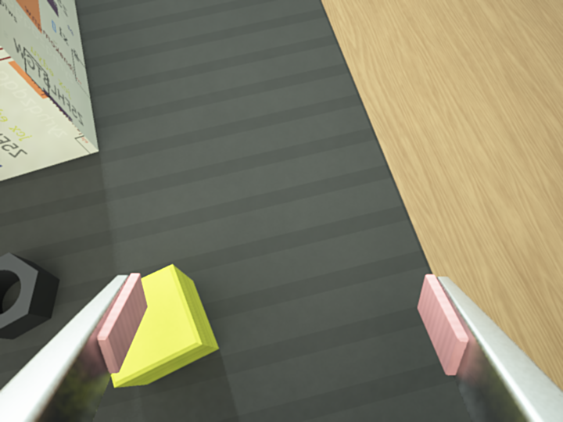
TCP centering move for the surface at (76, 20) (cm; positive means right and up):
[-11.1, 5.5]
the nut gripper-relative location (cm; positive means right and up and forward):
[-8.8, -2.5, 2.4]
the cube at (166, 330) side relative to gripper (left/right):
left
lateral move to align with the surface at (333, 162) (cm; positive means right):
2.2
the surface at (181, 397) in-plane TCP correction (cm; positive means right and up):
[-3.5, -5.3]
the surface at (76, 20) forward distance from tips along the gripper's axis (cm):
14.9
